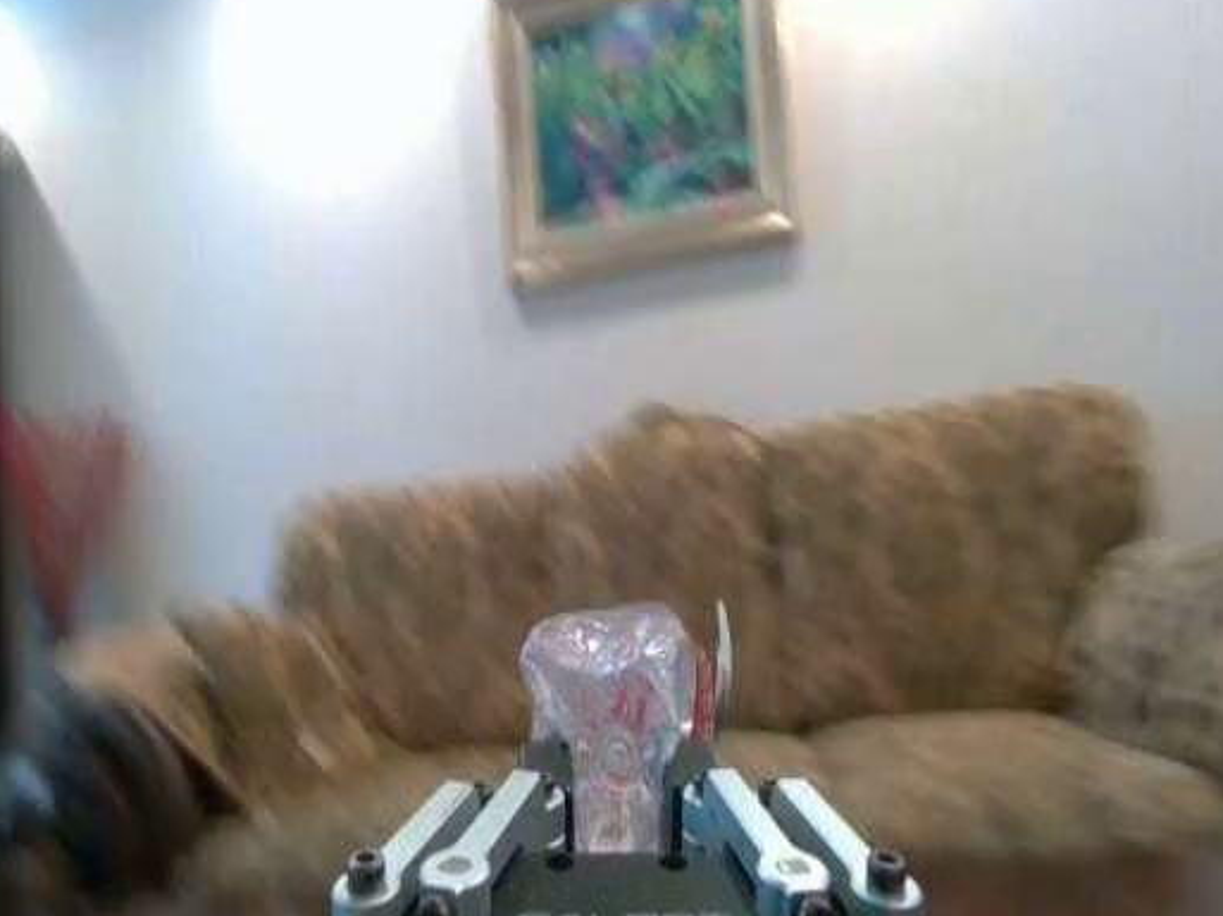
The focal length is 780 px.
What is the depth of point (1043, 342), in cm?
189.6
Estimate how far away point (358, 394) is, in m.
2.282
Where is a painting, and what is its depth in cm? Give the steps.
Pixel: (637, 56)
Opposite edges: (501, 117), (779, 96)
Size in pixels = √((779 − 501)² + (117 − 96)²) = 279 px
Physical size ≈ 75.7 cm
Depth = focal length × physical size / size in pixels = 780 × 75.7 / 279 = 211.6 cm
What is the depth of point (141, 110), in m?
2.478
